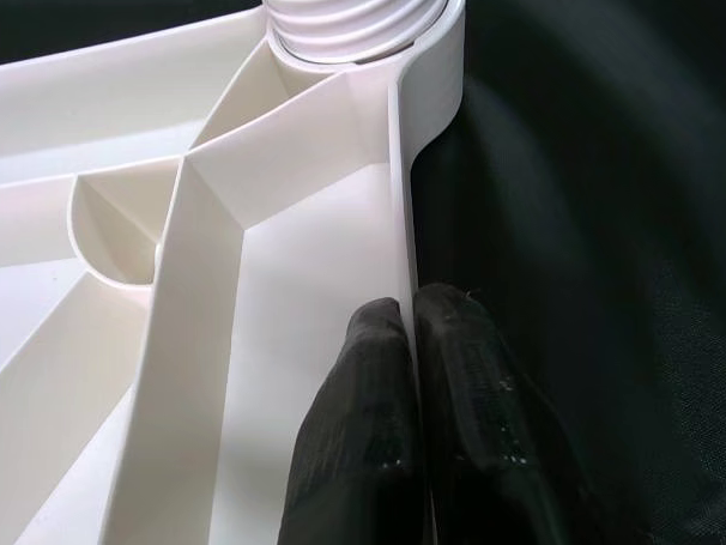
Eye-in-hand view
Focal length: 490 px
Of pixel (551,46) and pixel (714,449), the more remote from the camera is pixel (551,46).
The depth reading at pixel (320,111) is 0.149 m.
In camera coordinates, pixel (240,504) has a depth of 0.120 m.
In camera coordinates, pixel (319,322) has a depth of 0.137 m.
